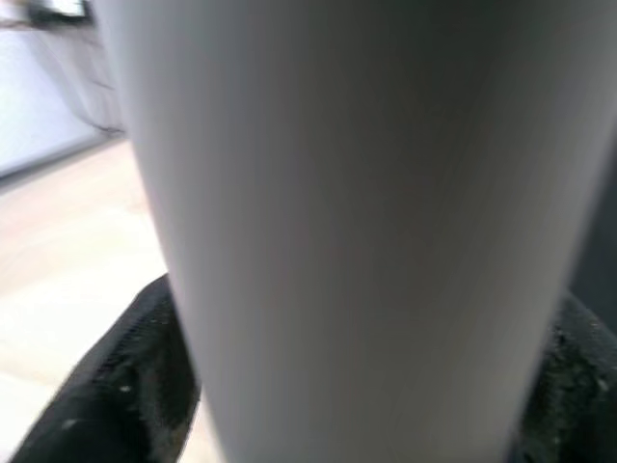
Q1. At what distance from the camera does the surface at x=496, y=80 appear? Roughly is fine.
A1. The camera sees the surface at x=496, y=80 at a depth of 42 mm.

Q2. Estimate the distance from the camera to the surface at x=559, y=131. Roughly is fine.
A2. The surface at x=559, y=131 has a depth from the camera of 49 mm.

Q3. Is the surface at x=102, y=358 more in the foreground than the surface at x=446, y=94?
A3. no

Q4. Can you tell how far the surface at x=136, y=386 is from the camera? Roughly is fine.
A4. The camera is separated from the surface at x=136, y=386 by 60 mm.

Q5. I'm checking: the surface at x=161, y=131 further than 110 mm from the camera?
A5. no

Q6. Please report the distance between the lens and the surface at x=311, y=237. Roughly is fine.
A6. By my estimate, the surface at x=311, y=237 is 48 mm from the camera.

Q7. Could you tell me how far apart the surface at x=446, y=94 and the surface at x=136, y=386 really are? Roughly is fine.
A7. Going straight from the surface at x=446, y=94 to the surface at x=136, y=386 covers 60 mm.

